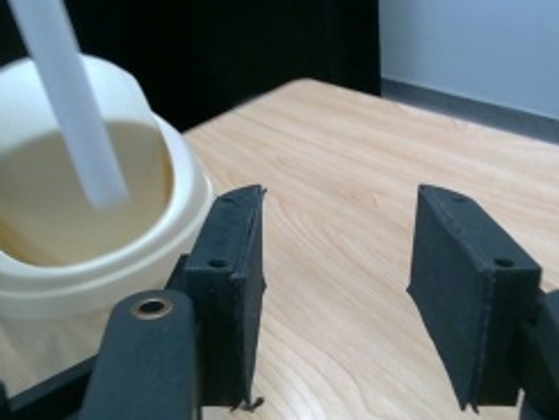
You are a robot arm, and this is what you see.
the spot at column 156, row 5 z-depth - 56.5in
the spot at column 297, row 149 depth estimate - 22.8in
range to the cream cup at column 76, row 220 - 9.9in
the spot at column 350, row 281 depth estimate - 15.4in
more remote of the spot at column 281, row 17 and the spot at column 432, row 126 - the spot at column 281, row 17
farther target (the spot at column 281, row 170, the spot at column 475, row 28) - the spot at column 475, row 28
